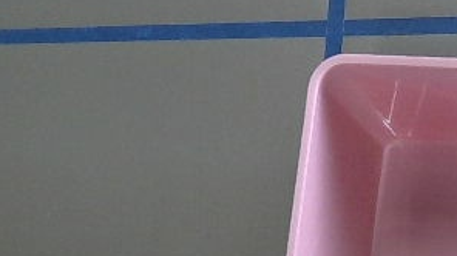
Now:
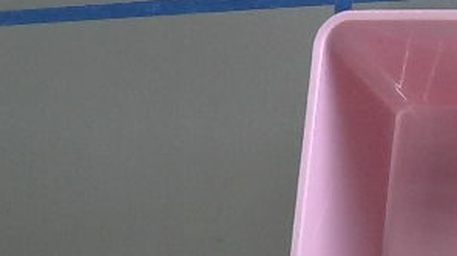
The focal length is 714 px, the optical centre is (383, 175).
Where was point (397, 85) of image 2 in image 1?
[386, 121]
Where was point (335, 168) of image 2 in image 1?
[326, 205]
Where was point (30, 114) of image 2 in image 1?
[17, 135]
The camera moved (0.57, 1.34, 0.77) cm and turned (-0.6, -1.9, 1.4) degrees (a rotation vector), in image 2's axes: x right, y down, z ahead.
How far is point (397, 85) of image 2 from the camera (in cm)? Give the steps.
Match in image 1: (386, 121)
Lens distortion: small
Without the rotation = (386, 121) rotated by (0.6, 1.9, -1.4) degrees = (408, 113)
Parallax in y = 113 − 85 = 28 px
Pixels from centre = 113 − 175 = -62 px
Depth = (focal length × move down − pixels from centre × move ahead) / parallax = (714 × 1.34 − (-62) × 0.77) / 28 = (956.76 − (-47.74)) / 28 = 1004.5 / 28 = 35.9 cm
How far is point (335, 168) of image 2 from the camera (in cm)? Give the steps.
Match in image 1: (326, 205)
Lens distortion: small
Without the rotation = (326, 205) rotated by (0.6, 1.9, -1.4) degrees = (350, 199)
Parallax in y = 199 − 168 = 31 px
Pixels from centre = 199 − 175 = 24 px
Depth = (focal length × move down − pixels from centre × move ahead) / parallax = (714 × 1.34 − 24 × 0.77) / 31 = (956.76 − 18.48) / 31 = 938.28 / 31 = 30.3 cm
